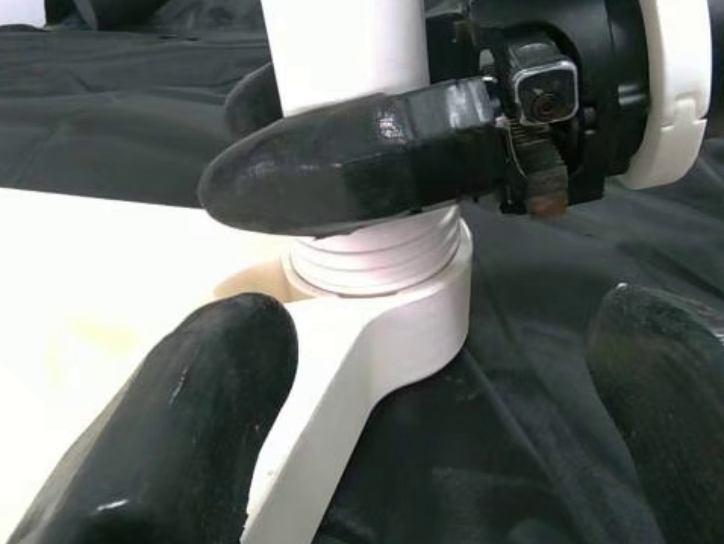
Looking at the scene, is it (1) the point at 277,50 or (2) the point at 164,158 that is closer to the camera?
(1) the point at 277,50

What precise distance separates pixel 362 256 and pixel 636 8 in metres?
0.08

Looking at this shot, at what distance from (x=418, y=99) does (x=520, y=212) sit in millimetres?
33

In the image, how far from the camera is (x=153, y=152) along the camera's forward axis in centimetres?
30.4

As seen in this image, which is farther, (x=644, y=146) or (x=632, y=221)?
(x=632, y=221)

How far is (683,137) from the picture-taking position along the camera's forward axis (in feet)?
0.41

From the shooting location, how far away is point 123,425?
0.06m

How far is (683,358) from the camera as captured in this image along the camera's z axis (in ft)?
0.23

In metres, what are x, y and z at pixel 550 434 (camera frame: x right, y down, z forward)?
(0.047, 0.040, 0.151)

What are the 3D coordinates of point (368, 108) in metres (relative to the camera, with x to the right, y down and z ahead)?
(0.002, -0.031, 0.119)

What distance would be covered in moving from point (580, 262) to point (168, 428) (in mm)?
171

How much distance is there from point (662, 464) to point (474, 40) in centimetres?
9.4

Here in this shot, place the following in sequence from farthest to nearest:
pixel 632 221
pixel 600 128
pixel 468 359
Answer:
1. pixel 632 221
2. pixel 468 359
3. pixel 600 128

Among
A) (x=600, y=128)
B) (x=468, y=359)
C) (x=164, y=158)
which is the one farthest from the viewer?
(x=164, y=158)

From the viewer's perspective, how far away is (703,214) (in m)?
0.22

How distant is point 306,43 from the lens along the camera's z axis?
0.12 meters

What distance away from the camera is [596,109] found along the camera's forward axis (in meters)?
0.12

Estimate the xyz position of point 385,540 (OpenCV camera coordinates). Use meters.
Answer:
(0.005, 0.058, 0.131)

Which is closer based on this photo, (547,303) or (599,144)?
(599,144)

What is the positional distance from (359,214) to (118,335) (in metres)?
0.10

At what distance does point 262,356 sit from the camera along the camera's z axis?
85 mm

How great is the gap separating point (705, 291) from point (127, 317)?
0.18 metres

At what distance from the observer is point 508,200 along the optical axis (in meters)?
0.13
